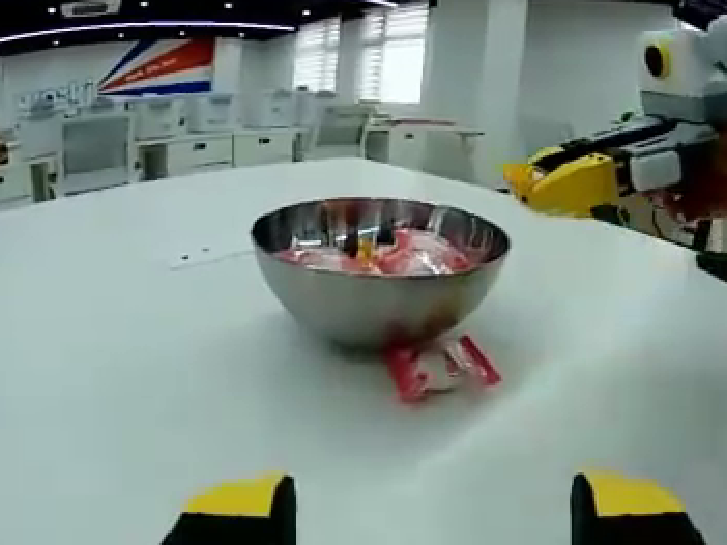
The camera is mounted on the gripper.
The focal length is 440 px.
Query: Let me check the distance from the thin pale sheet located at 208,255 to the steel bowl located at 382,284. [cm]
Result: ~34.4 centimeters
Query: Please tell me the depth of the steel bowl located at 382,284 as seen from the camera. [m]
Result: ~0.253 meters
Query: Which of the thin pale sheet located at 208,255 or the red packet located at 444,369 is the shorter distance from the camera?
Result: The red packet
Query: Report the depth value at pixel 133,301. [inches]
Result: ~15.9 inches
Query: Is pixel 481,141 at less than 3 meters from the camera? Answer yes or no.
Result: No
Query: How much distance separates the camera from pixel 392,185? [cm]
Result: ~95.3 centimeters
